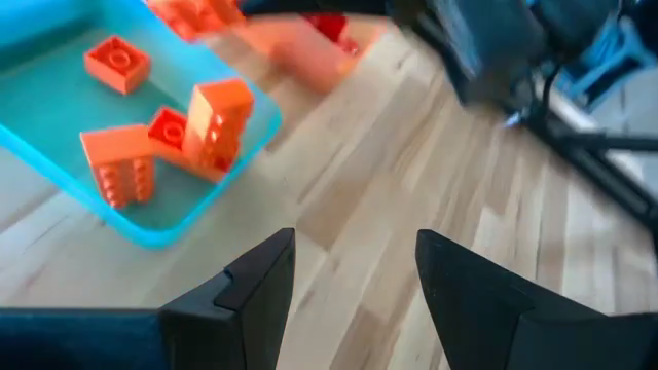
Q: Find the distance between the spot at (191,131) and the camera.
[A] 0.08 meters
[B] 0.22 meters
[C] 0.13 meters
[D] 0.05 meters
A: B
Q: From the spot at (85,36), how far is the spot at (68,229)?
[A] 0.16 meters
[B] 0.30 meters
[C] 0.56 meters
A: A
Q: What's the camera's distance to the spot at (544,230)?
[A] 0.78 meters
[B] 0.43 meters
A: B
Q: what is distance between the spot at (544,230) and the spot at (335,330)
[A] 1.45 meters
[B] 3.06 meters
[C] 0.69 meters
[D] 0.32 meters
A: D
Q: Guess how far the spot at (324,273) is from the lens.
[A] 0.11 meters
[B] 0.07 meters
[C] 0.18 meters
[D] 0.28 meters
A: D
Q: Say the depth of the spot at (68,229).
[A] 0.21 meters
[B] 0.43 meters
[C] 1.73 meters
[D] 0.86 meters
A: A
